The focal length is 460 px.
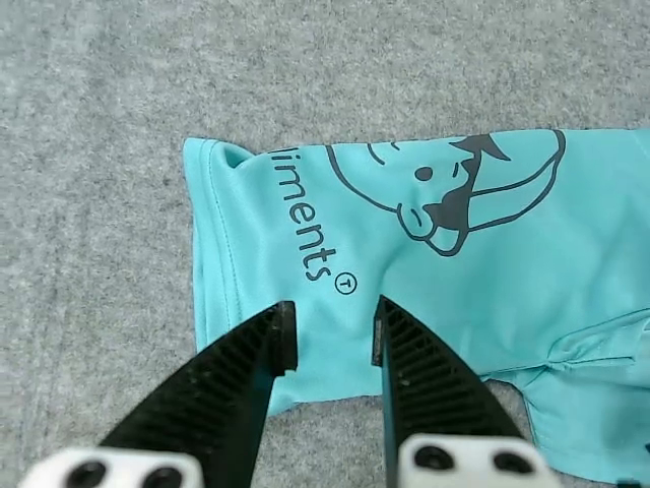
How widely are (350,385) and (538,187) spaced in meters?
0.151

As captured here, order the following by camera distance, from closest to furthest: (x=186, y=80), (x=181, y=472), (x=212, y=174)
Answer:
(x=181, y=472) < (x=212, y=174) < (x=186, y=80)

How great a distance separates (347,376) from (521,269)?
0.113m

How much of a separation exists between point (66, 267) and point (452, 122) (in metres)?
0.229

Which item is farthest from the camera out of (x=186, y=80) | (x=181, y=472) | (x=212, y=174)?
(x=186, y=80)

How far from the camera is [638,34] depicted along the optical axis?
0.992ft

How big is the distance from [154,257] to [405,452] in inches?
7.63

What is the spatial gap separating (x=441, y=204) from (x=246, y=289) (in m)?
0.114

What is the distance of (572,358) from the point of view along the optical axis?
0.842 feet

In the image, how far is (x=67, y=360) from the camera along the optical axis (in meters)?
0.231

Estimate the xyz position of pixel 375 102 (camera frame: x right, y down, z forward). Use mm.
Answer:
(37, -81, 272)

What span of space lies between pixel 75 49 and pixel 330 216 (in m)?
0.167

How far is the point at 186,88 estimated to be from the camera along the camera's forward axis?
0.258 metres

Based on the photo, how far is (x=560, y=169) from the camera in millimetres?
261

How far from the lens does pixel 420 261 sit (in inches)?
9.61

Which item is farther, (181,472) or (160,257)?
(160,257)

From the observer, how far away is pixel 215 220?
228 millimetres

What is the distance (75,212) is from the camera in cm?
24.1

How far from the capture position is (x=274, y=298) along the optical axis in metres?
0.220

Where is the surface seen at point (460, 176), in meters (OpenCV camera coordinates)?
(0.081, -0.035, 0.254)

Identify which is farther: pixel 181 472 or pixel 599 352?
pixel 599 352

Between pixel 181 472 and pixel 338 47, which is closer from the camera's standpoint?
pixel 181 472

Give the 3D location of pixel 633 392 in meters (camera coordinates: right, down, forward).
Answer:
(0.178, 0.085, 0.257)
